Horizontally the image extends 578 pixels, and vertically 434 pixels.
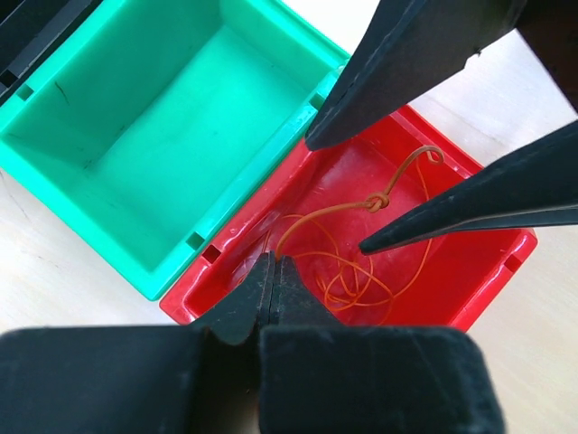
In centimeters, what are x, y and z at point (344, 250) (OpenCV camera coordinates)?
(3.6, 2.0, 24.0)

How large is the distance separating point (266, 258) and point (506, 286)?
0.640ft

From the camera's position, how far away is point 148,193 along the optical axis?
241mm

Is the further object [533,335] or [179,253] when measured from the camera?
[533,335]

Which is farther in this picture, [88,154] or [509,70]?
[509,70]

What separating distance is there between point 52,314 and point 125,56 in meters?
0.17

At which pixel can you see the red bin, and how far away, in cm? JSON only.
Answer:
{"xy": [506, 264], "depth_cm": 16.7}

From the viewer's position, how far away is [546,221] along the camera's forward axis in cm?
8.9

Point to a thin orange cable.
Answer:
(375, 202)

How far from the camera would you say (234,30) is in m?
0.25

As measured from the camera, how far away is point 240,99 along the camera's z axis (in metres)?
0.25

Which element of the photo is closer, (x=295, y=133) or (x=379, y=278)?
(x=295, y=133)

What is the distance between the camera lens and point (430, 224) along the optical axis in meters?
0.09

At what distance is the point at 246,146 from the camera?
0.803ft

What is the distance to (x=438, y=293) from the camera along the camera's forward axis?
0.20 metres

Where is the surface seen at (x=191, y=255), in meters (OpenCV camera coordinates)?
(-0.047, 0.016, 0.165)

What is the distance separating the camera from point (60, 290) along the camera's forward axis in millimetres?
237

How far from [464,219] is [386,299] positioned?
0.16 meters

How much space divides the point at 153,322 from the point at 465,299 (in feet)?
0.63
